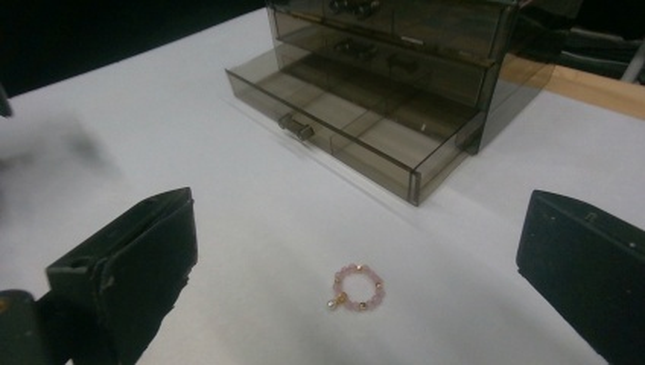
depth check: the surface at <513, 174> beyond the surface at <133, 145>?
No.
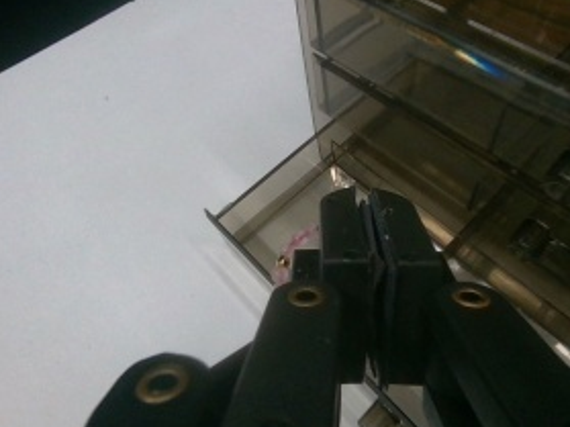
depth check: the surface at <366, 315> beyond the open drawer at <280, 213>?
No.
